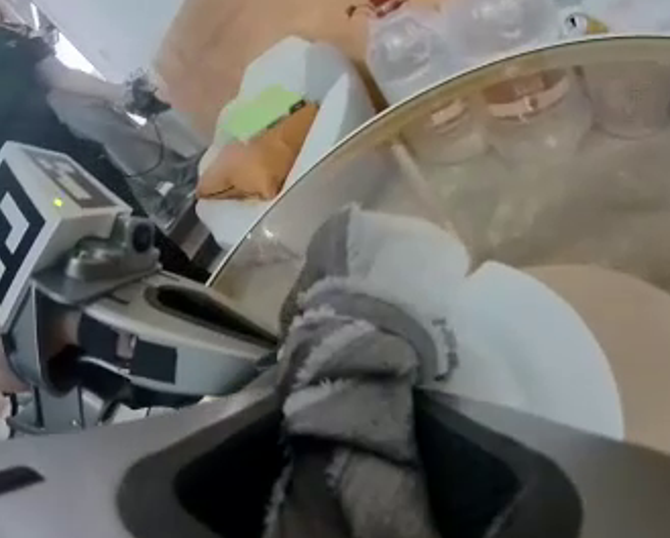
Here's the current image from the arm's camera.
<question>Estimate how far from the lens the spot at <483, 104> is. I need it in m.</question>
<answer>0.667m</answer>
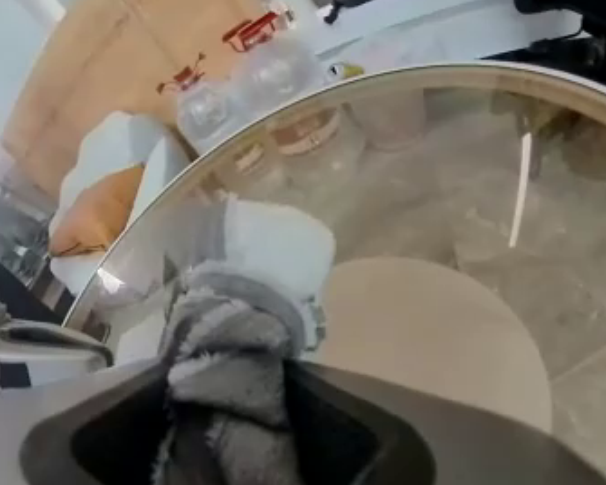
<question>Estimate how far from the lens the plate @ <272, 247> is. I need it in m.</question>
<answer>0.117m</answer>
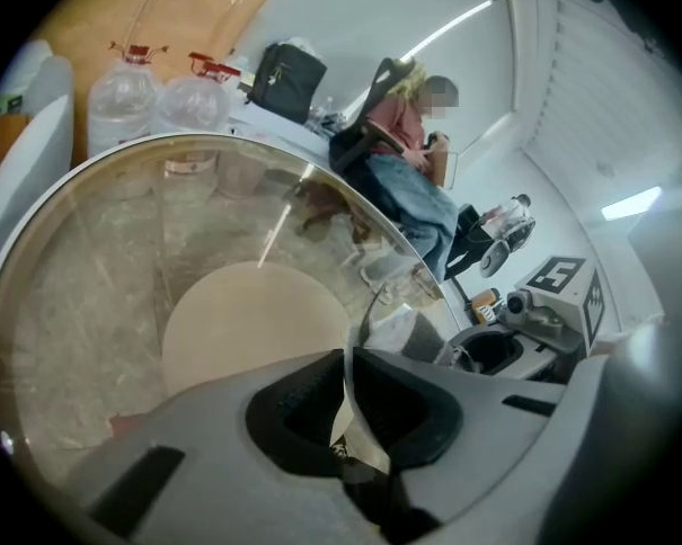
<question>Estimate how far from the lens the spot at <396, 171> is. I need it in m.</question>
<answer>0.712m</answer>
